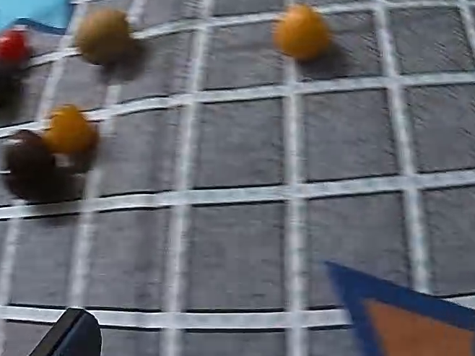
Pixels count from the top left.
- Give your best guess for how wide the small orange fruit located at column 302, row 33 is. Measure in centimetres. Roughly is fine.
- 2 centimetres
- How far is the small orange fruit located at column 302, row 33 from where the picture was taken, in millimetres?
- 162 millimetres
